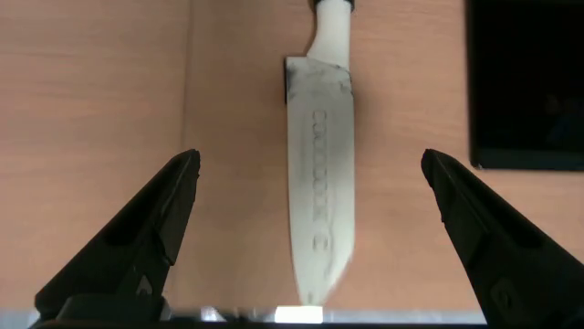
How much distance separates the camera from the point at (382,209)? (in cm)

22.0cm

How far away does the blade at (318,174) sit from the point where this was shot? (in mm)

209mm

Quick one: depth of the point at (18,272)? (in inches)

7.7in

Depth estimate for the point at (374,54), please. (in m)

0.238m

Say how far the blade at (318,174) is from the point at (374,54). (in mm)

109mm

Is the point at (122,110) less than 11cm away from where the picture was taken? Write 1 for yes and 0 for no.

0

